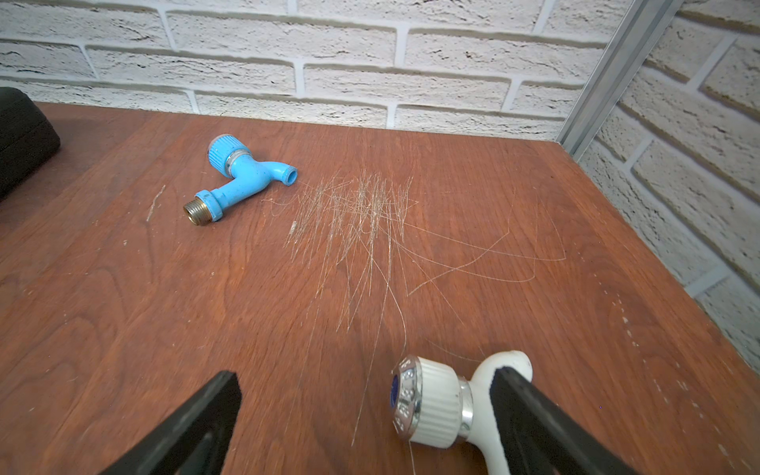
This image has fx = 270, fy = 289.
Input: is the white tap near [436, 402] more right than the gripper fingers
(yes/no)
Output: Yes.
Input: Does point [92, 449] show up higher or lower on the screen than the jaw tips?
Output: Lower.
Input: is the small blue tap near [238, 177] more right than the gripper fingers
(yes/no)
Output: No.
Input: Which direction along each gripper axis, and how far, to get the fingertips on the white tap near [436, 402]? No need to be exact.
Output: 3 centimetres right; 4 centimetres down; 2 centimetres forward.
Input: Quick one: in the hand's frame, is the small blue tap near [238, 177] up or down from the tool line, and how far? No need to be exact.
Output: 2 centimetres up.
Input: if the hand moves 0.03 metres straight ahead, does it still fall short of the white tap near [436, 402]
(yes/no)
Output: No.
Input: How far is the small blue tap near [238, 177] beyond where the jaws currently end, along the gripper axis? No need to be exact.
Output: 19 centimetres.
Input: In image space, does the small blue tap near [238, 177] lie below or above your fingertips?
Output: Above.
